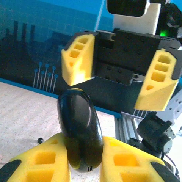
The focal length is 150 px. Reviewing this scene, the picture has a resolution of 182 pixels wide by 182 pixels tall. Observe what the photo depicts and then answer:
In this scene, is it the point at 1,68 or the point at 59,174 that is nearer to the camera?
the point at 59,174

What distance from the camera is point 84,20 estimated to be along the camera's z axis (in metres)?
0.65

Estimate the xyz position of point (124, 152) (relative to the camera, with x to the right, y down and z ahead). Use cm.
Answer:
(1.5, 2.9, 6.9)

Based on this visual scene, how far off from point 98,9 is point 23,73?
47.6 cm

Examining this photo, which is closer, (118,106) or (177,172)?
(177,172)

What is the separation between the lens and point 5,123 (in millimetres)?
447

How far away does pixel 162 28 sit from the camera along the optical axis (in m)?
0.24

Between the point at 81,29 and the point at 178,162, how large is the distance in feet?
2.07

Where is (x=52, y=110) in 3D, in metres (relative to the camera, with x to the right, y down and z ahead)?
(-0.156, 0.078, 0.598)

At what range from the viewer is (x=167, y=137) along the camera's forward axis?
0.38 meters

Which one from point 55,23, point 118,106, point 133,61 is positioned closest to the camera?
point 133,61

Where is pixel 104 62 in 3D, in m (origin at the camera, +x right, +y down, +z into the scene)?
(0.018, -0.039, 0.203)

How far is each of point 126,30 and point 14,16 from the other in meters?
0.69

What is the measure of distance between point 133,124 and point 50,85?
0.45 m

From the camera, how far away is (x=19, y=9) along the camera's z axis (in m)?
0.66

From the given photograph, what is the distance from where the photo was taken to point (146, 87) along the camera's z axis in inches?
4.85

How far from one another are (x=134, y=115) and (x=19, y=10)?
2.432ft

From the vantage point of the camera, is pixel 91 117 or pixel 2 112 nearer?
pixel 91 117

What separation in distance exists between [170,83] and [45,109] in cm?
53.4

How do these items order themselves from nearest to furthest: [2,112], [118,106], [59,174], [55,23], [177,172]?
[59,174] < [177,172] < [2,112] < [55,23] < [118,106]

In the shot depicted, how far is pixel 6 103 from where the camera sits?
554 mm

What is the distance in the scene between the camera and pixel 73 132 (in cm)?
6.8

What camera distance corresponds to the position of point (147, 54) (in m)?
0.17
